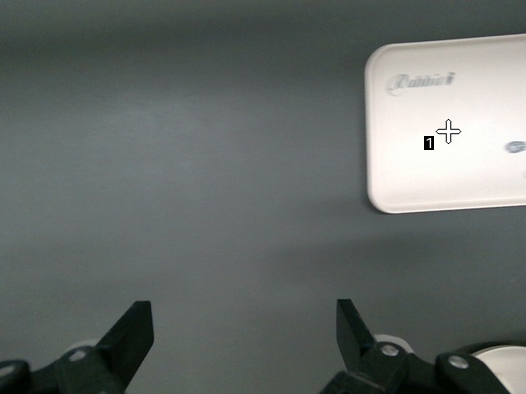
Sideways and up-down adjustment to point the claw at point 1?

right by 0.258 m / up by 0.132 m

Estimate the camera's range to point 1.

0.429 m

